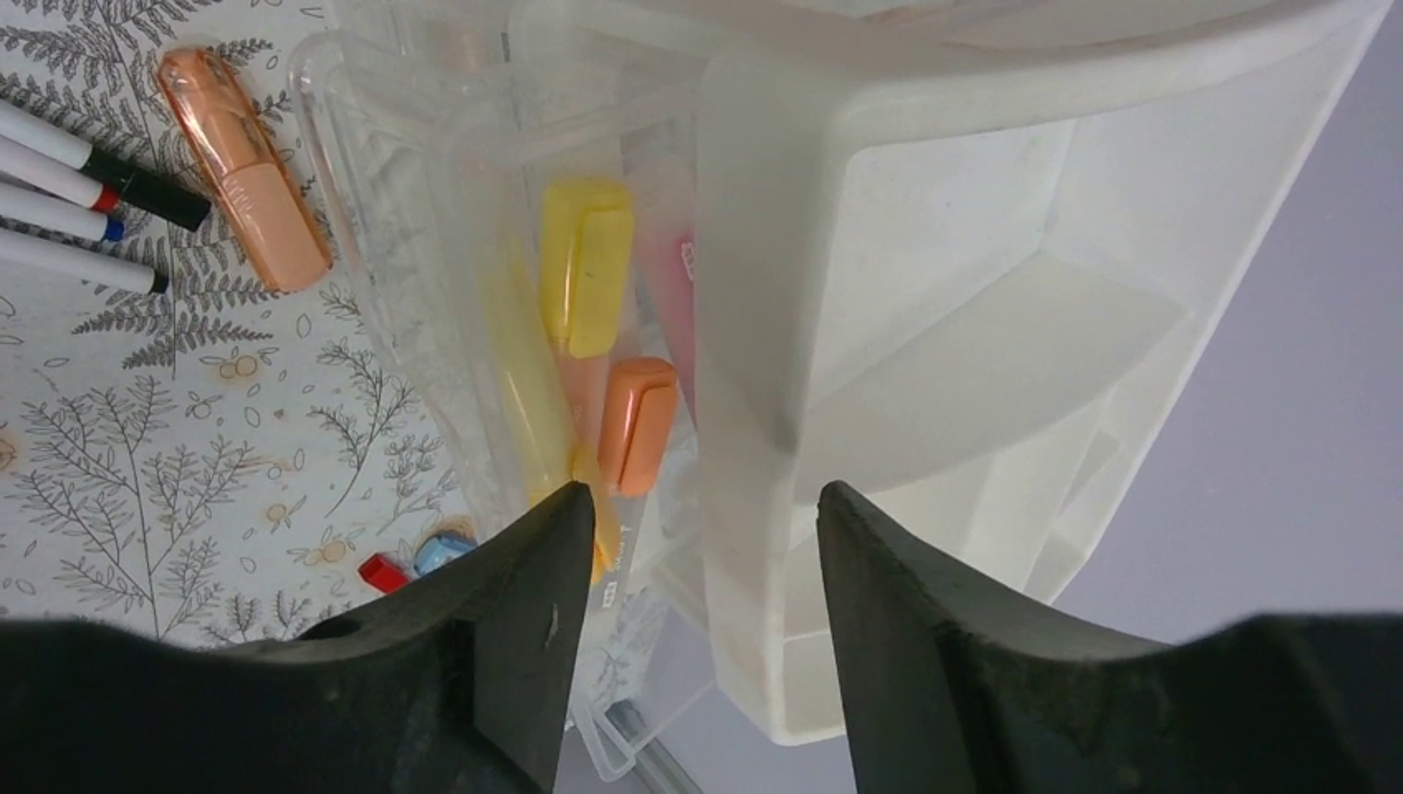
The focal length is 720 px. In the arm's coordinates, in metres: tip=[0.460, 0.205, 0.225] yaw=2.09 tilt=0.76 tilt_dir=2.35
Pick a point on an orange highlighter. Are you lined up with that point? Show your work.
Orange highlighter: pixel (260, 199)
Spot straight below the gripper: (548, 367)
Error right in the image ≈ -0.025 m
Error up in the image ≈ 0.007 m
Image right, in the arm's axes = (cos(yaw), sin(yaw)) = (cos(2.09), sin(2.09)) = (-0.496, 0.868)
Image up, in the arm's axes = (-sin(yaw), cos(yaw)) = (-0.868, -0.496)
Move = error right * image right + error up * image up = -0.025 * (-0.496, 0.868) + 0.007 * (-0.868, -0.496) = (0.006, -0.025) m
Target = tip + move = (0.460, 0.205) + (0.006, -0.025) = (0.466, 0.180) m
Length of the move = sqrt(0.006^2 + (-0.025)^2) = 0.026 m
Lined up (within 0.02 m)? 0.026 >= 0.02, so no
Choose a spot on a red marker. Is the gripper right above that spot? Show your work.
Red marker: pixel (65, 189)
Spot straight below the gripper: (548, 367)
Error right in the image ≈ -0.074 m
Error up in the image ≈ 0.024 m
Image right, in the arm's axes = (cos(yaw), sin(yaw)) = (cos(2.09), sin(2.09)) = (-0.496, 0.868)
Image up, in the arm's axes = (-sin(yaw), cos(yaw)) = (-0.868, -0.496)
Move = error right * image right + error up * image up = -0.074 * (-0.496, 0.868) + 0.024 * (-0.868, -0.496) = (0.016, -0.076) m
Target = tip + move = (0.460, 0.205) + (0.016, -0.076) = (0.476, 0.129) m
Length of the move = sqrt(0.016^2 + (-0.076)^2) = 0.078 m
Lined up (within 0.02 m)? 0.078 >= 0.02, so no
